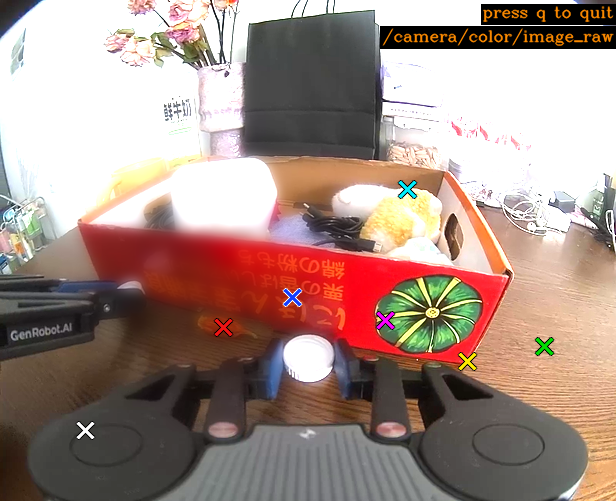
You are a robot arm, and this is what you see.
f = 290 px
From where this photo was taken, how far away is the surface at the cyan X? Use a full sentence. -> The surface at the cyan X is at a depth of 25.5 cm.
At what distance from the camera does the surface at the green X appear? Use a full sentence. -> From the viewpoint of this photo, the surface at the green X is 16.2 cm away.
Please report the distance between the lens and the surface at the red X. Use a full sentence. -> The surface at the red X has a depth from the camera of 17.6 cm.
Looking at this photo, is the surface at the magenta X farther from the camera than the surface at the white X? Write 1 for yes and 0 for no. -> 1
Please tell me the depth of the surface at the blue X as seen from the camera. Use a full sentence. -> The surface at the blue X appears at a camera distance of 16.2 cm.
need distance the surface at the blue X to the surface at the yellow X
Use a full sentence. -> The 3D distance between the surface at the blue X and the surface at the yellow X comes to 11.8 cm.
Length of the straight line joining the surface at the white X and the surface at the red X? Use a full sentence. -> The direct distance between the surface at the white X and the surface at the red X works out to 13.3 cm.
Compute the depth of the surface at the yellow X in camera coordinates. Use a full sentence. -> From the lens, the surface at the yellow X is about 15.7 cm away.
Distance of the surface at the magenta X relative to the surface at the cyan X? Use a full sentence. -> The Euclidean distance from the surface at the cyan X to the surface at the magenta X measures 15.8 cm.
